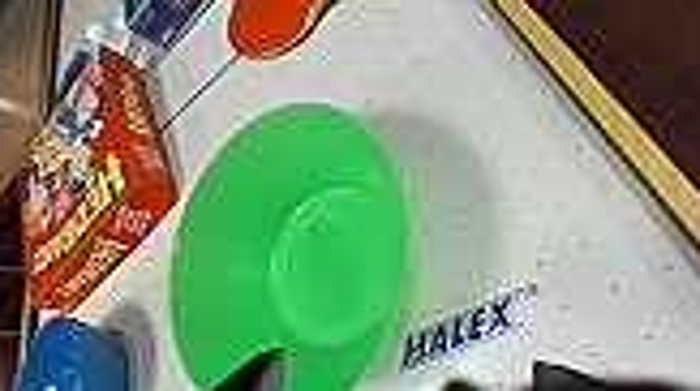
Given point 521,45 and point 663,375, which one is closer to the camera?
point 663,375

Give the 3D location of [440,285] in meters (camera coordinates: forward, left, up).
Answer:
(0.244, -0.057, -0.057)

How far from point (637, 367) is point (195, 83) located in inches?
19.72

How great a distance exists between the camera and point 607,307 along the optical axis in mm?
193

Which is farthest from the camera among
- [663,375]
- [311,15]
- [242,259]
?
[311,15]

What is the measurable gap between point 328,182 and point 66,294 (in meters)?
0.409

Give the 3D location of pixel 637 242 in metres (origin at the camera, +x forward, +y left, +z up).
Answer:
(0.193, -0.143, -0.023)

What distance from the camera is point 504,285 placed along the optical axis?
0.732ft

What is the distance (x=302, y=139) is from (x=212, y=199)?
3.52 inches

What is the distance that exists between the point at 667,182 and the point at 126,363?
491 millimetres

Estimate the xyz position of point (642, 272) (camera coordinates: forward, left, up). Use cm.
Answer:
(18.9, -14.2, -3.8)

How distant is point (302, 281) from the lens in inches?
12.01

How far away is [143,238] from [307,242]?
0.257m

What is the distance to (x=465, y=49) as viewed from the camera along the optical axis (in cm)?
28.0

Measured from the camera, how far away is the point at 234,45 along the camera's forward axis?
444 millimetres

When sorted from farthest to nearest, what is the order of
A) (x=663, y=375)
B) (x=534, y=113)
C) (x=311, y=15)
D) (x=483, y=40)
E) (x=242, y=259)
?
(x=311, y=15) > (x=242, y=259) > (x=483, y=40) > (x=534, y=113) > (x=663, y=375)

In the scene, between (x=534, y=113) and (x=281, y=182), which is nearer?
(x=534, y=113)

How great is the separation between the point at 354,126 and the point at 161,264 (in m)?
0.311

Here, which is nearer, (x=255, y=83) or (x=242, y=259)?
(x=242, y=259)

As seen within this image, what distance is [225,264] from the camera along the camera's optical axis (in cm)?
30.8

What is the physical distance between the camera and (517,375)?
20.7 centimetres

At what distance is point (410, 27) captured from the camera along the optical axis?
1.035ft

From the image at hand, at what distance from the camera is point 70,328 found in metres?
0.401
